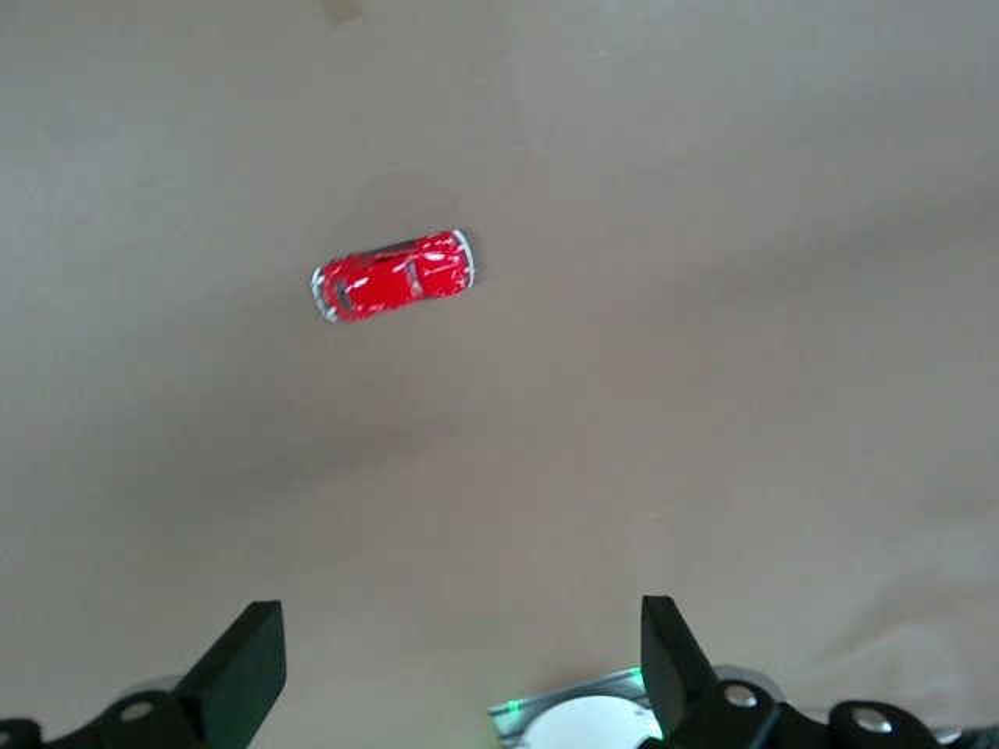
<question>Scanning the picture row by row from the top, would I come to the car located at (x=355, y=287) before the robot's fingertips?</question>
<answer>yes</answer>
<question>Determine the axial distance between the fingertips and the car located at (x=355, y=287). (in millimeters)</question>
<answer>~275 millimeters</answer>
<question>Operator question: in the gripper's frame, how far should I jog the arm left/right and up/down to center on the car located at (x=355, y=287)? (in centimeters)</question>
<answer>9.6 centimeters left, then 10.5 centimeters up</answer>
